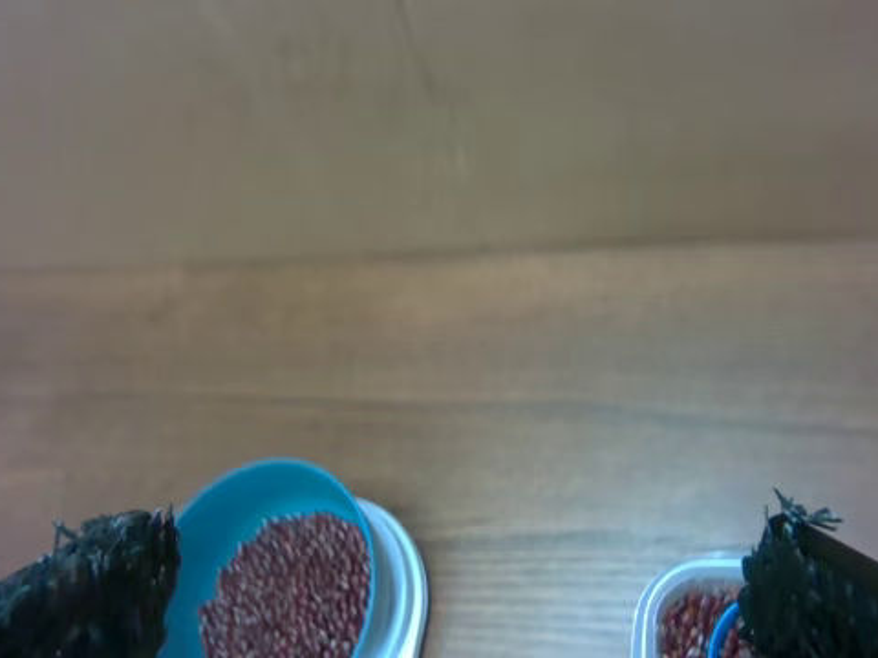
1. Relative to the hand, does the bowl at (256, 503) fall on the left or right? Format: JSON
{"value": "left"}
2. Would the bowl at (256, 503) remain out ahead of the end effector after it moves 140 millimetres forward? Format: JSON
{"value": true}
